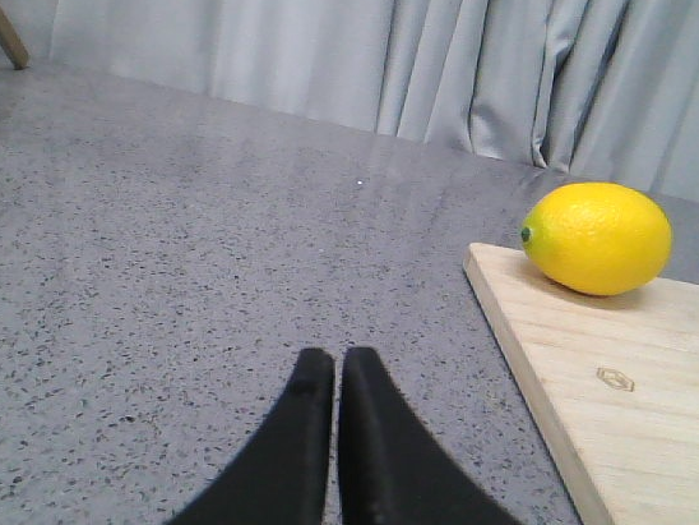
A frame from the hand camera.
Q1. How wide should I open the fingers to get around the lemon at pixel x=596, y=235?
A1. 8.2cm.

